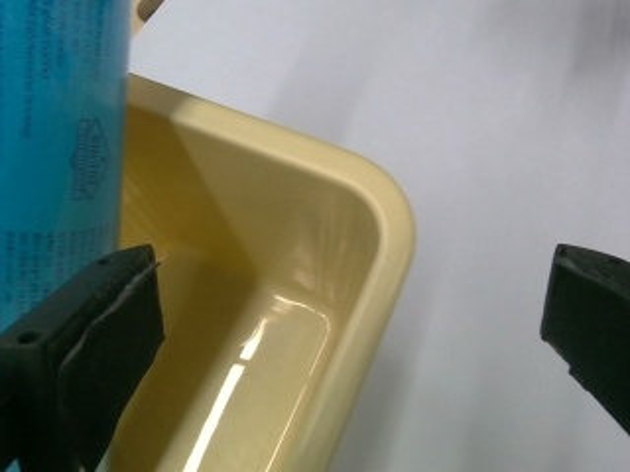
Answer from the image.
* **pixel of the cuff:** No cuff in this image.
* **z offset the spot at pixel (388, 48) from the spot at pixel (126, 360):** 296 mm.
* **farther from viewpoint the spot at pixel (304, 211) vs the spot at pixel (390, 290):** The spot at pixel (304, 211).
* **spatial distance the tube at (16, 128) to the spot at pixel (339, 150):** 96 mm.
